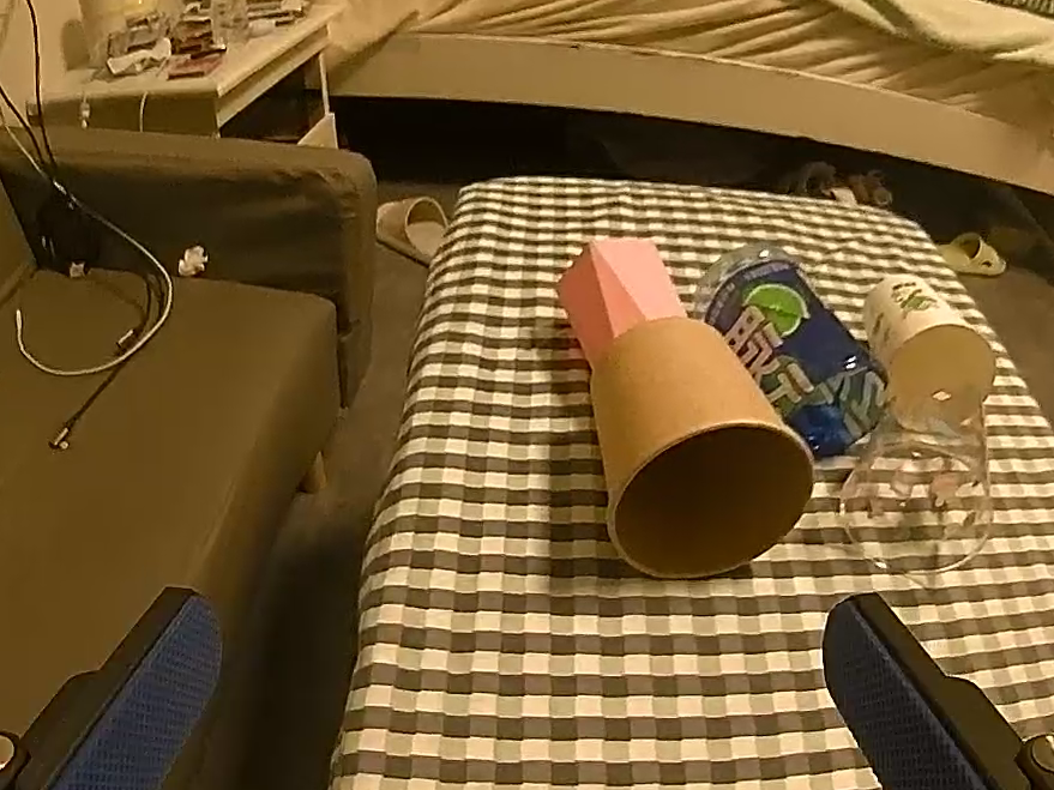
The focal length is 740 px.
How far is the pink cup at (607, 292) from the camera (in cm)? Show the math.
Real size ≈ 5.9 cm
Opposite edges: (566, 310), (665, 268)
Size in the image = √((665 − 566)² + (310 − 268)²) = 108 px
Depth = focal length × real size / size in the image = 740 × 5.9 / 108 = 40.4 cm
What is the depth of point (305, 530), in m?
0.933
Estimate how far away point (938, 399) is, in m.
0.363
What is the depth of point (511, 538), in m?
0.324
